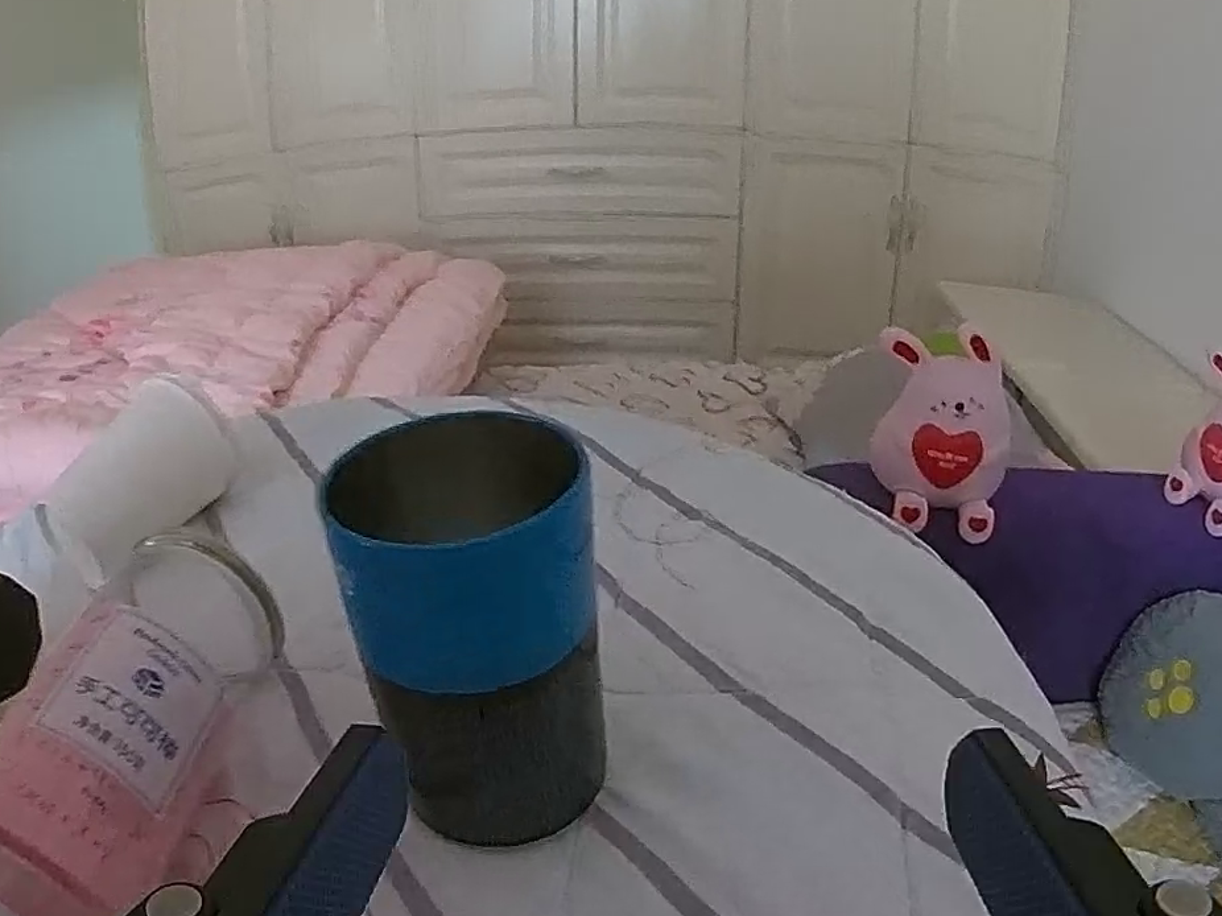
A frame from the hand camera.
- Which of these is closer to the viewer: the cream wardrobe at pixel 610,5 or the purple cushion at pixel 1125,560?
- the purple cushion
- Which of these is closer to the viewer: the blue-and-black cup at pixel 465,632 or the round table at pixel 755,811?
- the blue-and-black cup
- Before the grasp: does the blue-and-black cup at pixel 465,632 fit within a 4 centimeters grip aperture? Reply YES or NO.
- NO
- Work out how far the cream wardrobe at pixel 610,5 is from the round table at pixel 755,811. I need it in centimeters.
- around 186.2 centimeters
